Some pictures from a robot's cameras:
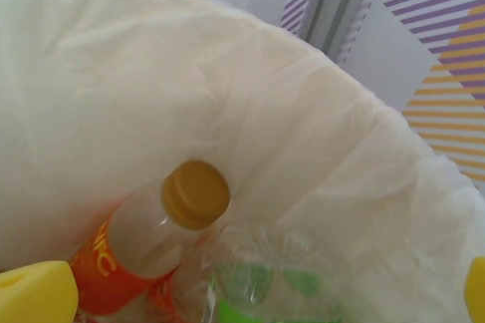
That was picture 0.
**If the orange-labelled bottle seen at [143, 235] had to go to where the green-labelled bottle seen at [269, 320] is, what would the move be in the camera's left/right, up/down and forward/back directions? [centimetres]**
7.7 cm to the right / 1.3 cm down / 8.4 cm back.

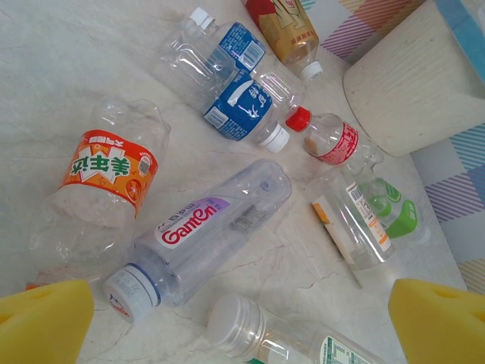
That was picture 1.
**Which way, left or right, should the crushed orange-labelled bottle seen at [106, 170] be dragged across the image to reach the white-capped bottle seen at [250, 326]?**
Right.

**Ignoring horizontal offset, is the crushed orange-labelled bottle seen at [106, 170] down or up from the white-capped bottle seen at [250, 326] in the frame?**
Up.

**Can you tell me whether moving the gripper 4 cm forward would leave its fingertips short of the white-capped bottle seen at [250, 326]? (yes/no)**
Yes.

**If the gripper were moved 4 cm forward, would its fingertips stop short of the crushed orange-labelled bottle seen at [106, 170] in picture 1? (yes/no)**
Yes.

